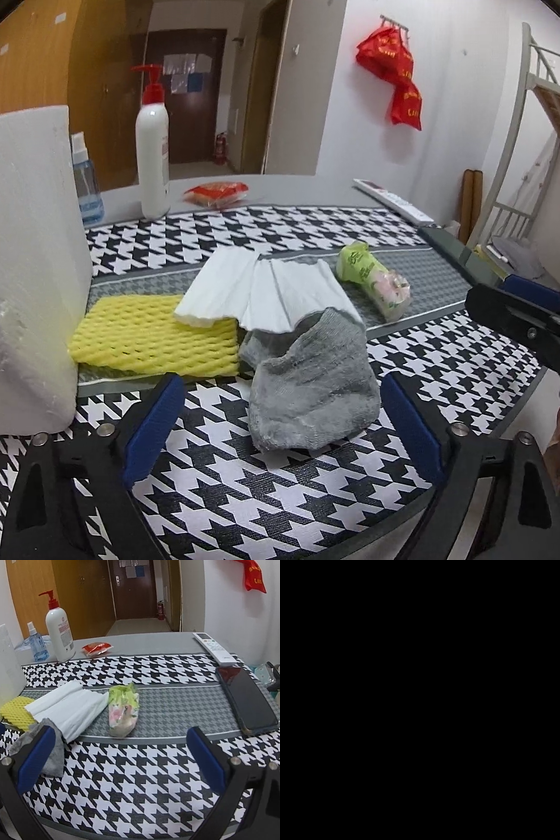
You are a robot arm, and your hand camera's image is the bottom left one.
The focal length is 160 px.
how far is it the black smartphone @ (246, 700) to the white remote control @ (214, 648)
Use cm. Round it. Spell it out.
Seventeen centimetres
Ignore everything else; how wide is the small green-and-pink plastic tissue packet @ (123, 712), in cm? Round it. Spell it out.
Four centimetres
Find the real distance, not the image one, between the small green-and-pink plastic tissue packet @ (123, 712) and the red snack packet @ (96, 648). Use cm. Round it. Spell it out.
Twenty-four centimetres
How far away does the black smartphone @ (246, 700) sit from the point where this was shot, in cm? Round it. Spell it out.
Twenty centimetres
